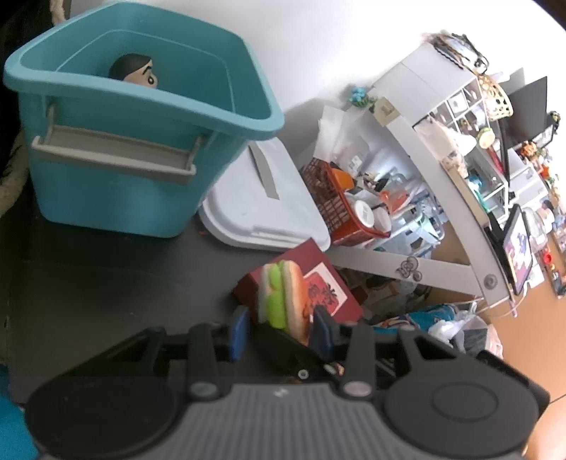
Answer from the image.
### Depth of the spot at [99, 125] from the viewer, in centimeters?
The depth is 10.7 cm.

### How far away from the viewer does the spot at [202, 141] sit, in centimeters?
Roughly 14.0 cm.

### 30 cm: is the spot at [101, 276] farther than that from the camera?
no

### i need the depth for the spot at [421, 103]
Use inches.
15.2 in or so.

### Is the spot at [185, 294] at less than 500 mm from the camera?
yes

